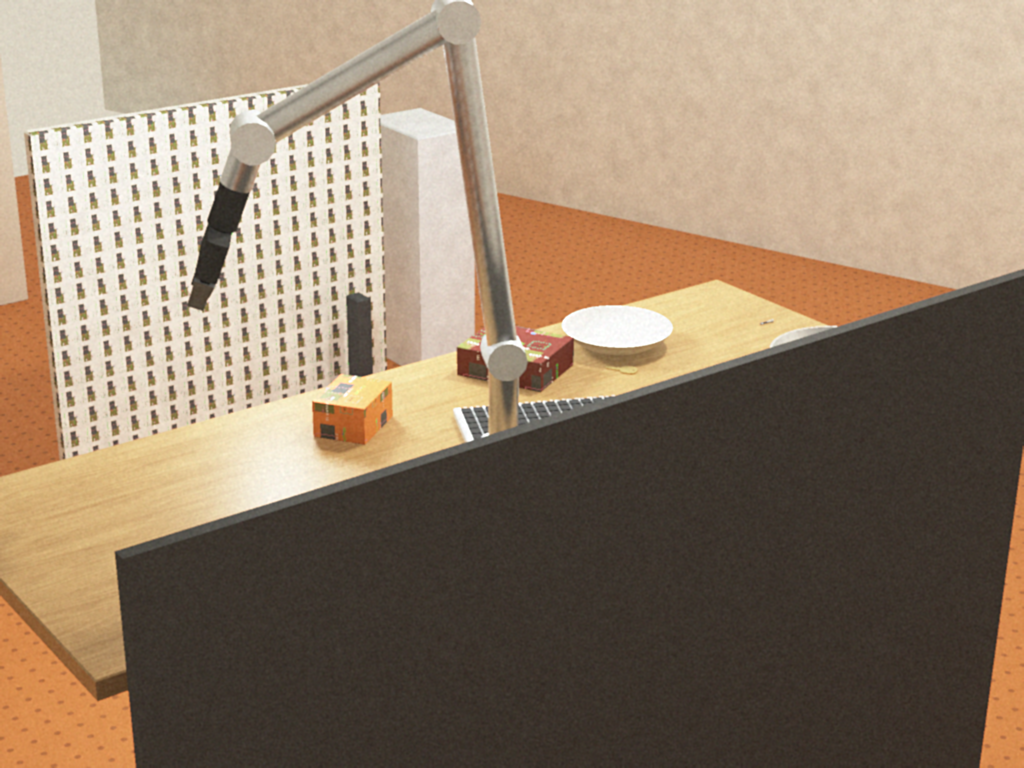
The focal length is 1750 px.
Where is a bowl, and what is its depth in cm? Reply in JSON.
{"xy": [617, 329], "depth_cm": 302.9}
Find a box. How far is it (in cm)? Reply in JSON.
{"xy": [352, 409], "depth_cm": 260.0}
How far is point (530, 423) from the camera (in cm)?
214.6
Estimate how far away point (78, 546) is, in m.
2.328
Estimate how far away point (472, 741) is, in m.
2.247
